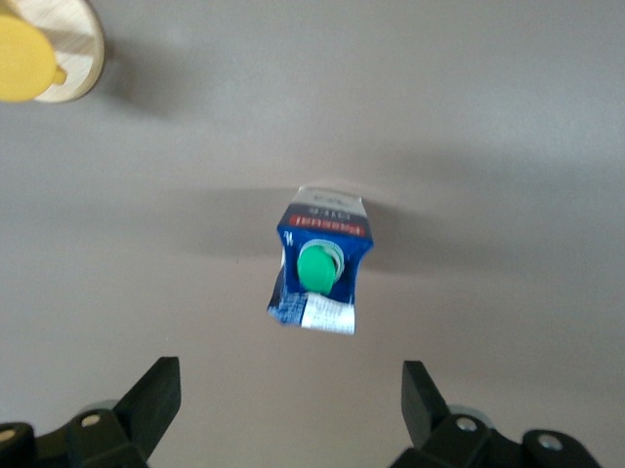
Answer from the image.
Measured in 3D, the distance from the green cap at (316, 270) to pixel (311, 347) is 284 mm.
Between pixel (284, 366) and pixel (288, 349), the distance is 27 mm.
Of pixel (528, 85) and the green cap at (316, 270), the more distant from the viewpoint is pixel (528, 85).
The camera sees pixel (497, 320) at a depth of 487 mm.
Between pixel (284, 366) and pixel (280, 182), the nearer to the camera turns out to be pixel (280, 182).
